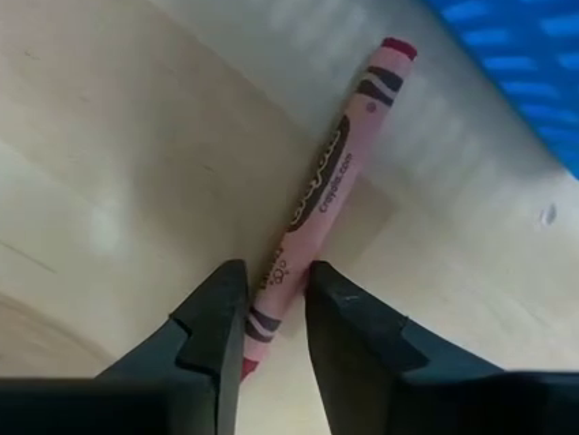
### Do I correct left or right to get aligned with the blue bin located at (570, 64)?
right

### Work out where to send the fingers, relative to themselves, to reach the red crayon. Answer in meters. Digits only. Count right and down and forward as positive.
0.008, -0.022, -0.003

### Teleop check: in the wrist view, should I jog up or down to line up with the blue bin, and how far? Answer in meters. Digits only. Positive means down.
-0.053

